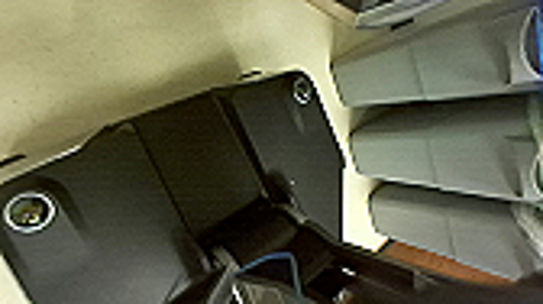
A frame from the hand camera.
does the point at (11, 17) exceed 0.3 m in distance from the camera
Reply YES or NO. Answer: YES.
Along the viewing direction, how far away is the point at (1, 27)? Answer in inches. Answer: Around 24.4 in.
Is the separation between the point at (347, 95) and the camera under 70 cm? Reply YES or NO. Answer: NO.
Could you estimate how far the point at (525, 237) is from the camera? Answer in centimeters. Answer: Around 85.1 cm.
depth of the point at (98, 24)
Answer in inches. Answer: Around 28.1 in.
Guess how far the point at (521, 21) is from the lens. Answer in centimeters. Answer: Around 63.2 cm.
